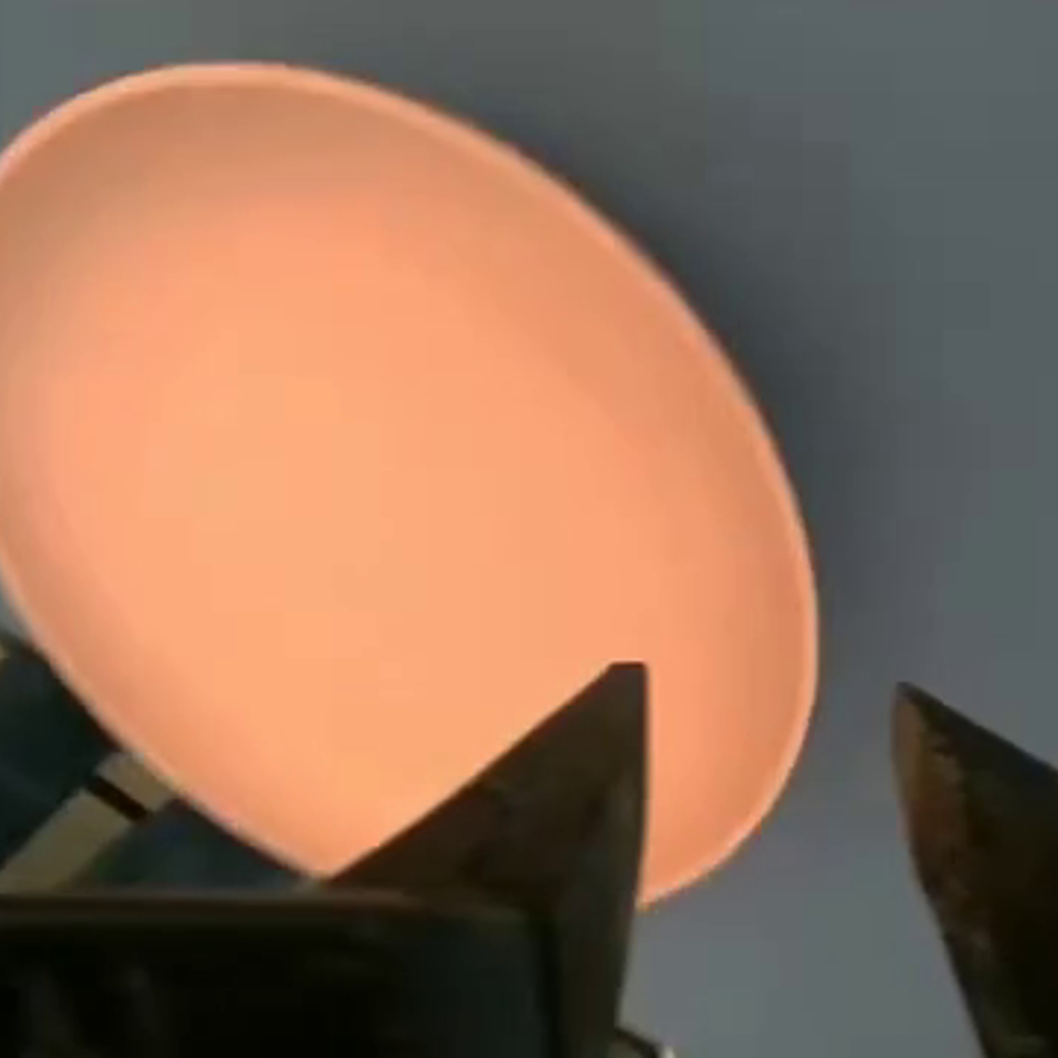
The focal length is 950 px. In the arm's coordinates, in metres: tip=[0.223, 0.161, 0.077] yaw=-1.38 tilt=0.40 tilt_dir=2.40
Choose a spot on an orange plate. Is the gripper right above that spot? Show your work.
Orange plate: pixel (371, 474)
Spot straight below the gripper: (863, 402)
Offset right in the picture ≈ -0.104 m
Offset up in the picture ≈ -0.031 m
Picture right, in the arm's axes = (cos(yaw), sin(yaw)) = (cos(-1.38), sin(-1.38)) = (0.190, -0.982)
Picture up, in the arm's axes = (-sin(yaw), cos(yaw)) = (0.982, 0.190)
Move = offset right × picture right + offset up × picture up = -0.104 × (0.190, -0.982) + (-0.031) × (0.982, 0.190) = (-0.050, 0.096) m
Goal = tip + move = (0.223, 0.161) + (-0.050, 0.096) = (0.173, 0.257) m
Length of the move = √((-0.050)² + 0.096²) = 0.108 m
Lined up (within 0.02 m)? 0.108 ≥ 0.02, so no
